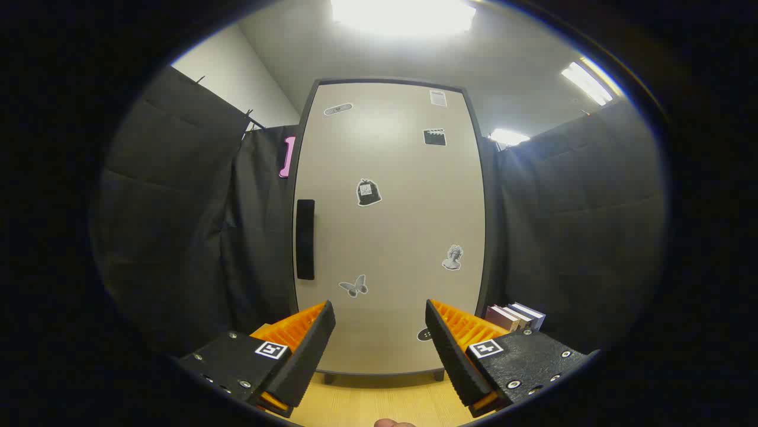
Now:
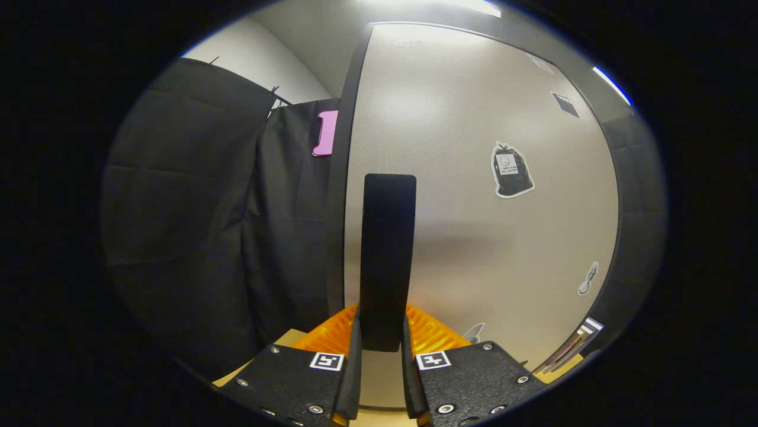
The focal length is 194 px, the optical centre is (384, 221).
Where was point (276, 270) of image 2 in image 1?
[250, 274]
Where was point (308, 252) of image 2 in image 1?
[276, 258]
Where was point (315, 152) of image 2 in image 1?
[281, 173]
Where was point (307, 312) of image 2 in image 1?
[278, 311]
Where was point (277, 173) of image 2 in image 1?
[250, 191]
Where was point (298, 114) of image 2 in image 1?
[268, 138]
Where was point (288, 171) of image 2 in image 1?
[259, 189]
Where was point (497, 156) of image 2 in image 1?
[360, 186]
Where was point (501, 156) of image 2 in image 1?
[362, 185]
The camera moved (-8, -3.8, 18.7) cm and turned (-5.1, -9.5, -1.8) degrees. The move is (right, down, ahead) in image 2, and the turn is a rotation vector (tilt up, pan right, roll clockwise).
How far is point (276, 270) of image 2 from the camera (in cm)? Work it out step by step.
Match in image 1: (250, 274)
Lens distortion: too large to triangulate
Depth ≈ 82.7 cm
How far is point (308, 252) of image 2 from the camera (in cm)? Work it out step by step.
Match in image 1: (276, 258)
Lens distortion: too large to triangulate
Depth ≈ 86.3 cm
